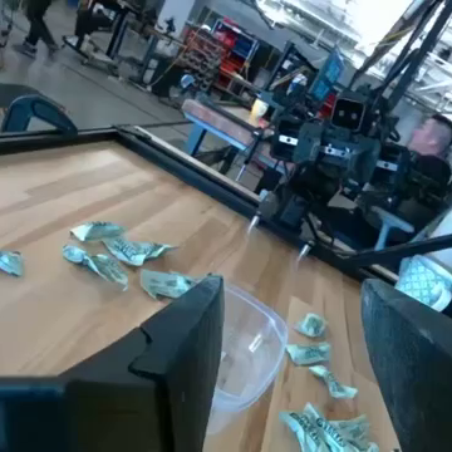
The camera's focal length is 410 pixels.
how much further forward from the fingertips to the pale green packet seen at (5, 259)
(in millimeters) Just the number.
217
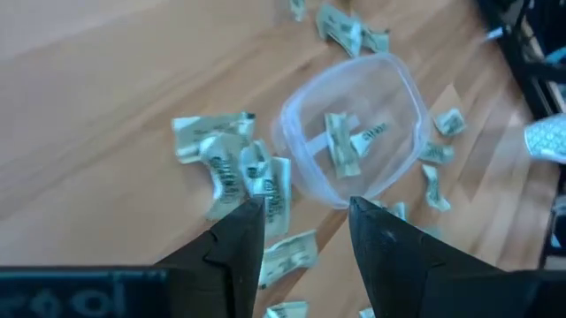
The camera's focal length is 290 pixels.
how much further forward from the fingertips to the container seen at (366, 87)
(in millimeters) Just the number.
208
